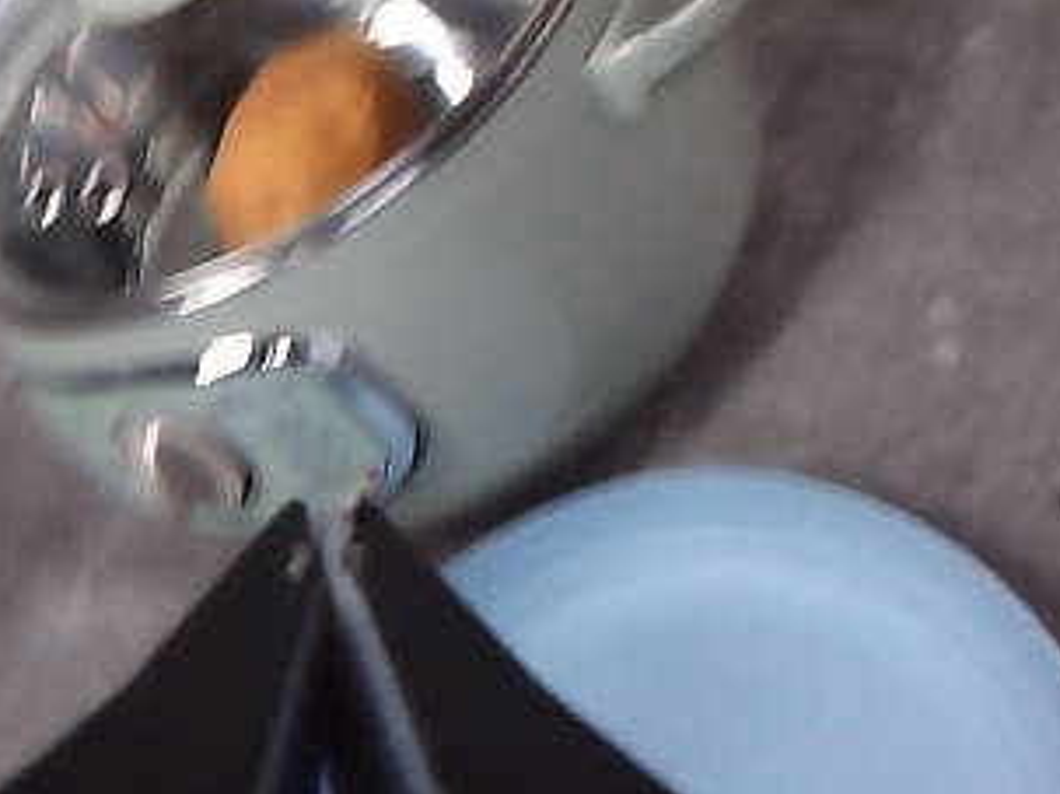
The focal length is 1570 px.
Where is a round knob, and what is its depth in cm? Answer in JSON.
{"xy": [187, 466], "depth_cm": 42.2}
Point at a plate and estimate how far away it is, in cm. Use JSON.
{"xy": [802, 659], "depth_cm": 38.8}
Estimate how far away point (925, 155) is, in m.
0.474
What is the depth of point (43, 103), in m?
0.539
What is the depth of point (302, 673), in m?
0.106
